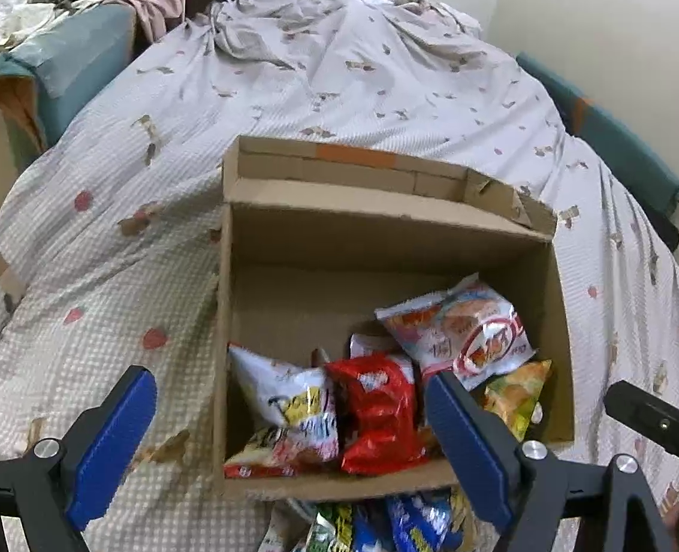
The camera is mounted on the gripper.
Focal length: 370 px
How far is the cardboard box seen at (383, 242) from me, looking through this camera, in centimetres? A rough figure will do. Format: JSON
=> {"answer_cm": 29}
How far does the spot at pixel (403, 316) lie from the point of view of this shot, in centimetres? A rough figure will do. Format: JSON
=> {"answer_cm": 30}
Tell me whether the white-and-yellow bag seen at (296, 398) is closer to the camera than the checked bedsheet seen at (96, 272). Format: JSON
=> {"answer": true}
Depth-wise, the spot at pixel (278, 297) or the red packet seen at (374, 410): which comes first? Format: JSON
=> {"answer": "red packet seen at (374, 410)"}
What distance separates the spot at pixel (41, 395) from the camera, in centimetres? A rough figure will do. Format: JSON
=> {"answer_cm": 22}
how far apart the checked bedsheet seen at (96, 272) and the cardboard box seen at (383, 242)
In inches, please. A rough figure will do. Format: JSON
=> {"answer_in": 11}
